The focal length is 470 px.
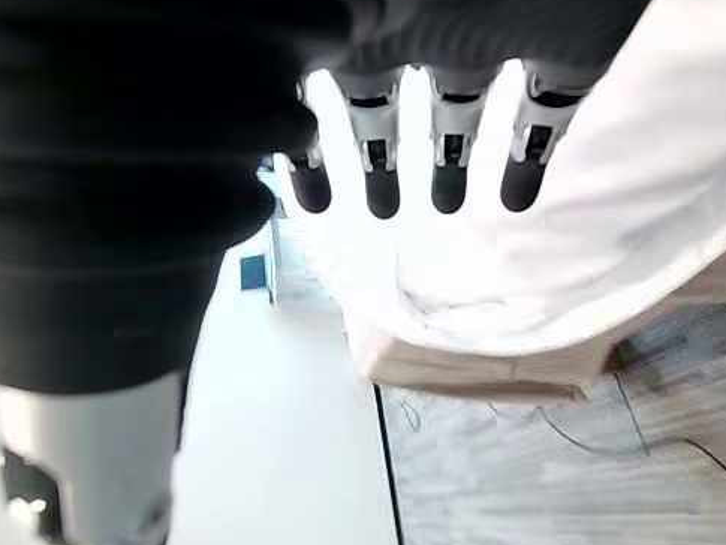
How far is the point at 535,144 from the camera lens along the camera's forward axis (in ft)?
0.434

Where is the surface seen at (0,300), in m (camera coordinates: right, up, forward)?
(-0.048, -0.004, 0.065)

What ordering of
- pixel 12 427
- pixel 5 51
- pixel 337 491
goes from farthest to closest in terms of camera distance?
pixel 337 491
pixel 12 427
pixel 5 51

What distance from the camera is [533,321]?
351 millimetres

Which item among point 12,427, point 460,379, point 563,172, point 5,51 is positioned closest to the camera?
point 5,51

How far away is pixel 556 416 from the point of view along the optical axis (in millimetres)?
1166

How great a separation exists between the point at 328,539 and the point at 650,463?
1.787m

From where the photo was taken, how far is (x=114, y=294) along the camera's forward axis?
68mm

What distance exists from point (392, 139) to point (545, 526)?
4.519ft

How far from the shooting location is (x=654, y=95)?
0.679ft

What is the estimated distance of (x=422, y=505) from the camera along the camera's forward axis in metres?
2.097

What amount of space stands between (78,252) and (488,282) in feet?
1.022

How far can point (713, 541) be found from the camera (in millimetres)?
771

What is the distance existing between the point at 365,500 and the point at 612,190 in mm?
2452

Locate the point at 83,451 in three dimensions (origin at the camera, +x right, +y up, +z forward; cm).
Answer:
(-4.6, -3.0, 7.9)

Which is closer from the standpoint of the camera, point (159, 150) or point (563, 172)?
point (159, 150)

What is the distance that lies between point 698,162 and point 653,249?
0.250 ft

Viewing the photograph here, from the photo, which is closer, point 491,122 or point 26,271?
point 26,271

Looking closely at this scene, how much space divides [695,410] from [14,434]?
0.982 meters

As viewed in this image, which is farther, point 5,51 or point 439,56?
point 439,56

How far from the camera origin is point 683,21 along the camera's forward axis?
0.184 meters

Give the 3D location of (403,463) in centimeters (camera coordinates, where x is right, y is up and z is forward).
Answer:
(20.4, -96.3, 235.0)

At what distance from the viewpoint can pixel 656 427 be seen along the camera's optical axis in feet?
2.875
